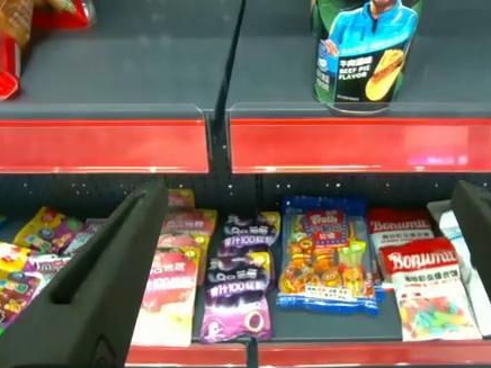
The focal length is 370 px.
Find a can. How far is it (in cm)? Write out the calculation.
Pixel: (364, 29)
Opposite edges: (317, 56), (405, 56)
Apparent size = 405 - 317 = 88 px
Real size ~ 5.9 cm
Depth = focal length * real size / apparent size = 370 * 5.9 / 88 = 24.8 cm
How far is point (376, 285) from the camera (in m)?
0.63
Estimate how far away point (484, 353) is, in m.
0.59
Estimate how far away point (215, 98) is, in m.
0.29
